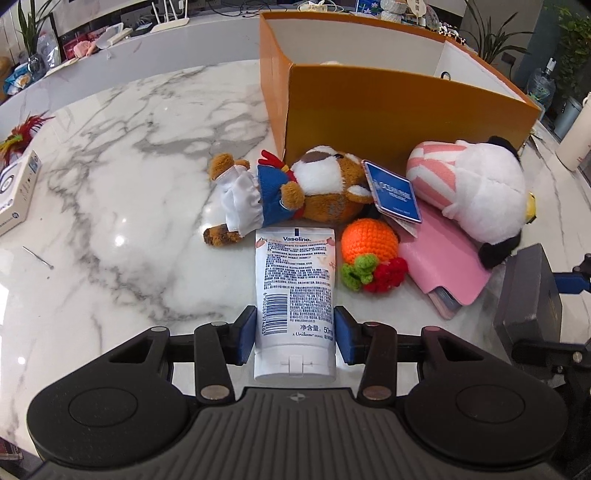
If I'm looking through this camera, how far away is the white-and-pink plush panda at (477, 192) in inches?
~6.4 inches
What's the camera's distance to the pink case at (443, 266) in inches?
~7.2 inches
9 inches — is the brown plush dog at (296, 192) closer than that to the camera?
yep
How far does the white Vaseline tube at (296, 288) sit from the brown plush dog at (296, 192) in inches?
~2.6 inches
Calculate the distance from the open orange box at (388, 100) to the white-and-pink plush panda at (477, 192). Use inches.
~3.7 inches
Estimate the real-world distance between point (200, 52) and the pink case at (443, 266). Use inches.
~56.2 inches
